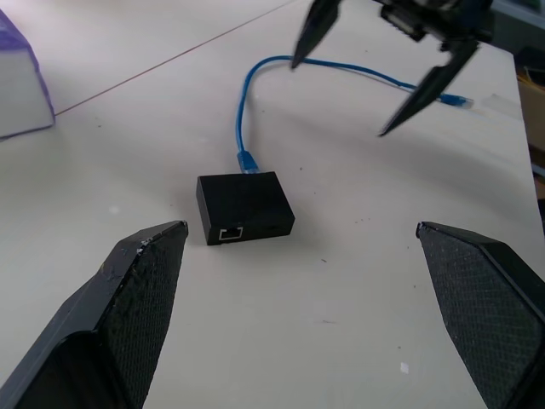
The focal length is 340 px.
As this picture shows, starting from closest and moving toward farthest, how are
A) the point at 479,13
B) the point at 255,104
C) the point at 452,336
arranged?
1. the point at 452,336
2. the point at 479,13
3. the point at 255,104

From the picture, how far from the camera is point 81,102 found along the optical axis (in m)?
0.272

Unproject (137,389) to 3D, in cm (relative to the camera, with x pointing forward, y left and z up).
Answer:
(6.6, 2.7, -3.7)

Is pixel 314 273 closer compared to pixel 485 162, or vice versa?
pixel 314 273

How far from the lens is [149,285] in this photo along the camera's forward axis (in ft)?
0.241

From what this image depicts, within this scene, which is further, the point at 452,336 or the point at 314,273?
the point at 314,273

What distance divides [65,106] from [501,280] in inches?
11.96

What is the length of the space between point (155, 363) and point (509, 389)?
72 mm

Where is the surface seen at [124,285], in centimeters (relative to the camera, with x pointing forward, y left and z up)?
(6.3, 2.8, -1.5)

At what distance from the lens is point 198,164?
25.0 cm

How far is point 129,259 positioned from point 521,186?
379mm

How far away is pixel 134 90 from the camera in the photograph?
295 millimetres

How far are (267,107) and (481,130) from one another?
253 millimetres

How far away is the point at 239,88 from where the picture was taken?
12.91 inches

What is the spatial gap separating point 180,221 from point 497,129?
1.398 ft

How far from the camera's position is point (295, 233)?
224 millimetres

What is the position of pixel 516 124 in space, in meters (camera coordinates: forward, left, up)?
(0.415, -0.305, 0.101)

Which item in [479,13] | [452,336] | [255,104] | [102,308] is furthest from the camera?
[255,104]

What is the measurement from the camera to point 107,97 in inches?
11.07

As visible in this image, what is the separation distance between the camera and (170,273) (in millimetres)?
89

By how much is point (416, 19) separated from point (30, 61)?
0.246 m

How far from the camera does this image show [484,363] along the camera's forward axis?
70 mm

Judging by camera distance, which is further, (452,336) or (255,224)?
(255,224)
